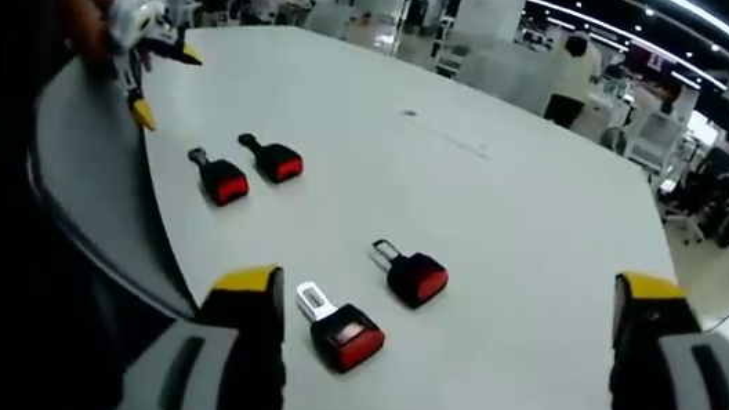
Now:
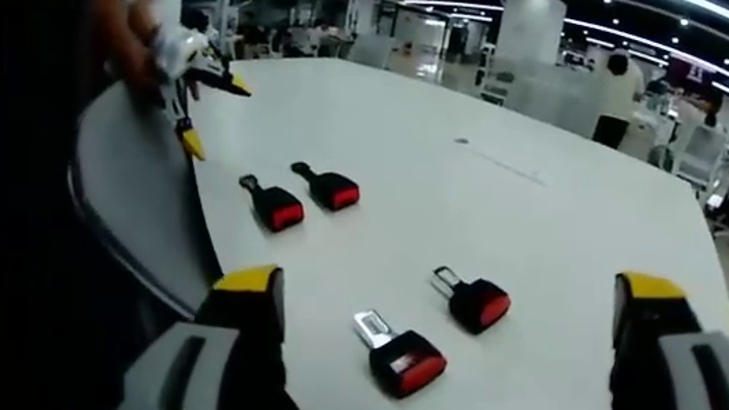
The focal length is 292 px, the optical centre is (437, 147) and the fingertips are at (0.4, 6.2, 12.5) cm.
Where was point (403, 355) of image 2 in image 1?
[343, 329]
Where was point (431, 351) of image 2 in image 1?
[369, 325]
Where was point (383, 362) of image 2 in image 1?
[323, 335]
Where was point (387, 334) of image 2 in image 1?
[326, 307]
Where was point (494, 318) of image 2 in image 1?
[432, 293]
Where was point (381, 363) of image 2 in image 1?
[322, 337]
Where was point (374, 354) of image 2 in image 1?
[315, 327]
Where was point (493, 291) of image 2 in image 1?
[431, 266]
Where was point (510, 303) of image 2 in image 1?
[447, 278]
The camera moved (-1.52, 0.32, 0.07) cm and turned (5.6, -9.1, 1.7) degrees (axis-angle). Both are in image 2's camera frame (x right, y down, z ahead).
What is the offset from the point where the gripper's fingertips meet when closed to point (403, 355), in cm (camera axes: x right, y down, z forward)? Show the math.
Same point in image 1: (343, 329)
Lens distortion: too large to triangulate
Depth by eye ≈ 18.5 cm
Right of the camera ≈ -2.6 cm
Down from the camera ≈ 16.3 cm
From the fingertips = (right, down, depth) - fingertips = (-2.6, 16.3, 18.5) - (0.4, 6.2, 12.5) = (-3.0, 10.1, 6.0) cm
Would the fingertips close on that exact spot? no
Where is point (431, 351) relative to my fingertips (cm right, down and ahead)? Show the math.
Same point in image 1: (369, 325)
Lens distortion: too large to triangulate
Depth by eye ≈ 19.3 cm
Right of the camera ≈ -0.5 cm
Down from the camera ≈ 16.4 cm
From the fingertips = (right, down, depth) - fingertips = (-0.5, 16.4, 19.3) - (0.4, 6.2, 12.5) = (-0.9, 10.2, 6.8) cm
Would the fingertips close on that exact spot? no
